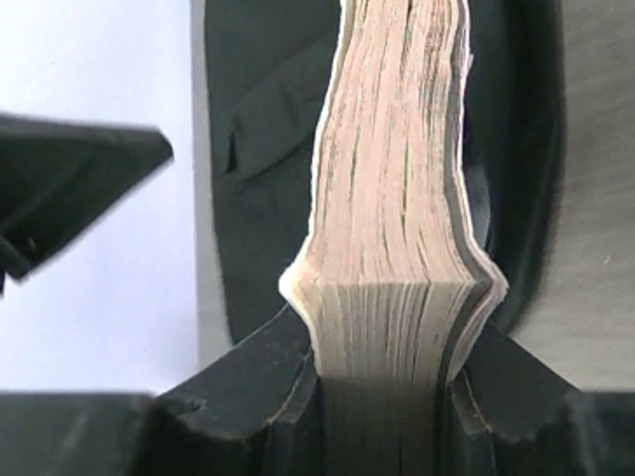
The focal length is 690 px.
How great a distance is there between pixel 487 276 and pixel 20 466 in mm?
64

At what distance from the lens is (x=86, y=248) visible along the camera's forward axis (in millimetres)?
887

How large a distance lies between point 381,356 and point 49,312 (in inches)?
33.07

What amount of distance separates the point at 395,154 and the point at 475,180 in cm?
26.5

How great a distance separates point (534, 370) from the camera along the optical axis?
85mm

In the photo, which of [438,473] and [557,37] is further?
[557,37]

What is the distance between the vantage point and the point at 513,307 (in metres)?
0.365

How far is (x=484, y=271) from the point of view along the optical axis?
0.287 ft

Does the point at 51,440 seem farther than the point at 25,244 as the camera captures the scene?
No

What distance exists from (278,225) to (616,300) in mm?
270

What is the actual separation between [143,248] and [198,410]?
870 mm

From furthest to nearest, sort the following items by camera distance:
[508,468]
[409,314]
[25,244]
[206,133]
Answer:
[206,133] > [25,244] > [409,314] > [508,468]

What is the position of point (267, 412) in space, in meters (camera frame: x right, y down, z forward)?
(-0.005, 0.018, 0.073)

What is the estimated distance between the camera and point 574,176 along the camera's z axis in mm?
345

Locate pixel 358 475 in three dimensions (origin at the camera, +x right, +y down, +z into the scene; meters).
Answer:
(0.006, 0.033, 0.098)

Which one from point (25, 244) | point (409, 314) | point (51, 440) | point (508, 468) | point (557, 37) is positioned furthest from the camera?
point (557, 37)

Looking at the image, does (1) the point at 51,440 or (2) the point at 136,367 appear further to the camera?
(2) the point at 136,367

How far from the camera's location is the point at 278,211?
524mm

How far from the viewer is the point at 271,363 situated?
91mm

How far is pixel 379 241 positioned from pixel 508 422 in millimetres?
32

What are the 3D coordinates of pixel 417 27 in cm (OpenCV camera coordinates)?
(1.7, -3.5, 11.0)

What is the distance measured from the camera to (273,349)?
9.6 cm

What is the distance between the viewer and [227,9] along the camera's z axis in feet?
1.899
